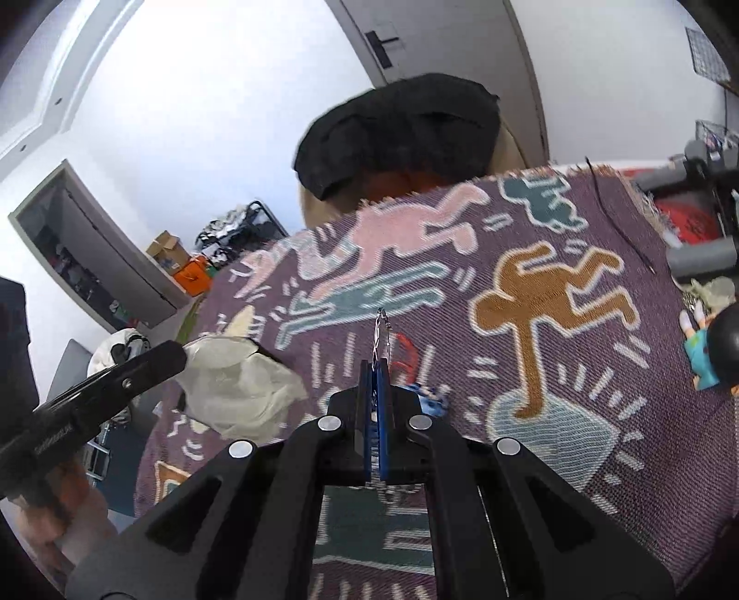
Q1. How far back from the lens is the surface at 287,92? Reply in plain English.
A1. Close to 1248 mm.

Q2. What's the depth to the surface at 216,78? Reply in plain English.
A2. Maybe 1126 mm.

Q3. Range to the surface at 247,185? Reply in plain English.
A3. About 1733 mm from the camera.

